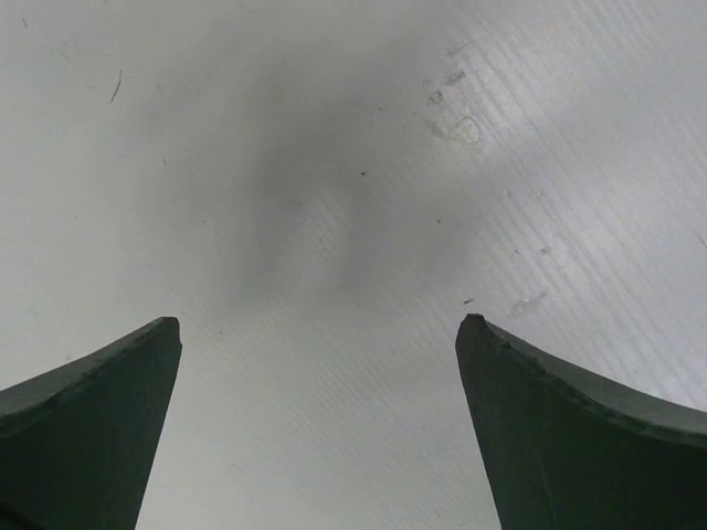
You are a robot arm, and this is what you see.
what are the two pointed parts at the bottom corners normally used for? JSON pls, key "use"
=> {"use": "gripping and picking up objects"}
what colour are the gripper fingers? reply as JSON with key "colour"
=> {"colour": "dark green"}
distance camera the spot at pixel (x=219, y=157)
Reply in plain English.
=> Maybe 20.3 cm.
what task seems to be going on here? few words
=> no clear task, nothing being handled
